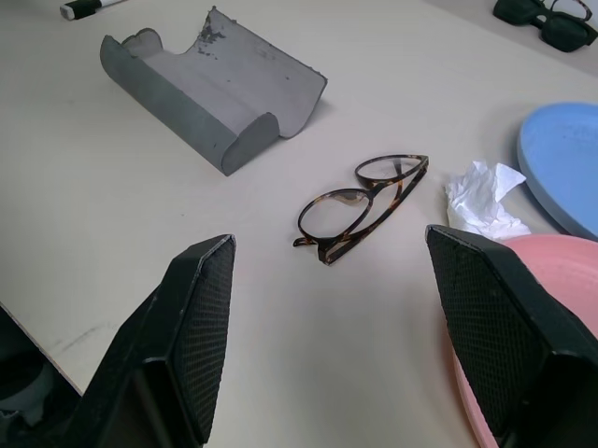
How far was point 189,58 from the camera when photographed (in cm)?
33.7

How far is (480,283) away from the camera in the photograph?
2.92 inches

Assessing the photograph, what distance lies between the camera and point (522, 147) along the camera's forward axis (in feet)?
0.983

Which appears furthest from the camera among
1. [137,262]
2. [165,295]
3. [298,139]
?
[298,139]

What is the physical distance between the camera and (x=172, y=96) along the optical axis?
270 millimetres

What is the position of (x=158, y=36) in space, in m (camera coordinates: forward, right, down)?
(0.322, -0.121, -0.165)

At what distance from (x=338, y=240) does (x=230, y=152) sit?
0.312 ft

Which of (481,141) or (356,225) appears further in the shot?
(481,141)

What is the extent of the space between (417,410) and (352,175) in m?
0.164

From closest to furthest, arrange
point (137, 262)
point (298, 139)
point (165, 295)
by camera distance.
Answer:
point (165, 295), point (137, 262), point (298, 139)

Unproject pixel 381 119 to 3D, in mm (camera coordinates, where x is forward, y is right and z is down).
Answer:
(331, 78, -94)

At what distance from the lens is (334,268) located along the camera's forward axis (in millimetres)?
232

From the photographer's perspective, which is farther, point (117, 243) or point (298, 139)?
point (298, 139)

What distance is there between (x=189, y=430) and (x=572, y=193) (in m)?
0.344

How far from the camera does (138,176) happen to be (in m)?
0.254

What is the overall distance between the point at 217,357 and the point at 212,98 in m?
0.268

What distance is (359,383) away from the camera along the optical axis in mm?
193

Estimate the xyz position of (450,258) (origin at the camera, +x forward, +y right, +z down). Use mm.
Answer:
(89, 38, 9)

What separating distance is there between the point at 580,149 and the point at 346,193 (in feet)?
0.785

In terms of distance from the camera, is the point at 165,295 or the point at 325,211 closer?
the point at 165,295

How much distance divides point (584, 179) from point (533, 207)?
0.065 meters

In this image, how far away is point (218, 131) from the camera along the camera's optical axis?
25.5cm

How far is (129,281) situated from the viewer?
8.20 inches
